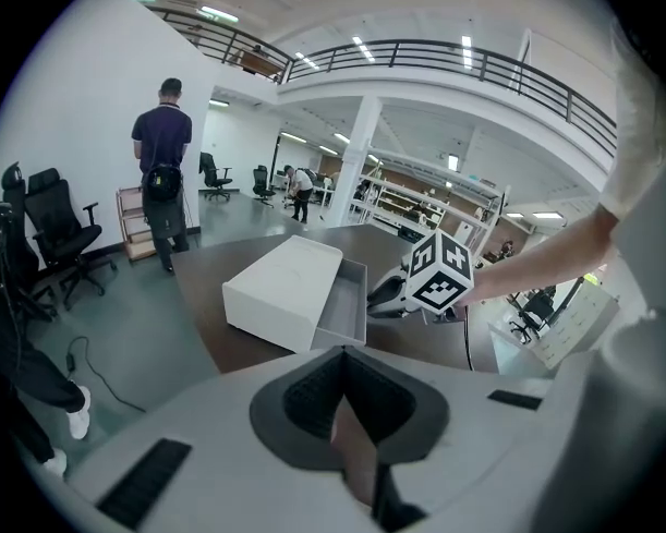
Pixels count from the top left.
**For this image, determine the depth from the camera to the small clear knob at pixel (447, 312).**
Small clear knob not visible.

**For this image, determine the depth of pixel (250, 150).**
About 3.88 m.

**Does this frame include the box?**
Yes.

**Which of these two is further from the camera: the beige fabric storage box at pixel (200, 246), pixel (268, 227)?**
Beige fabric storage box not found.

